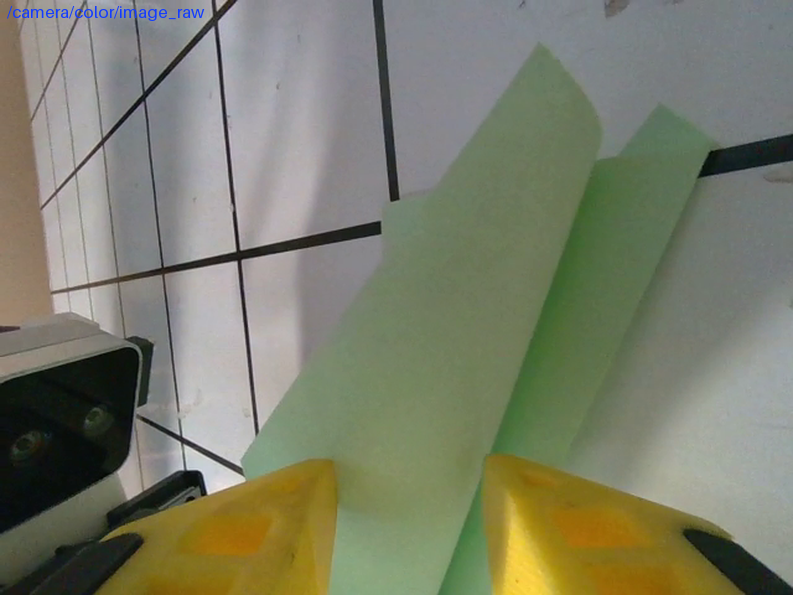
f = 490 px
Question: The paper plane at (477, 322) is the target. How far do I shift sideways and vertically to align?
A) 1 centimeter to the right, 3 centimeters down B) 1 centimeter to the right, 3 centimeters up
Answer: B

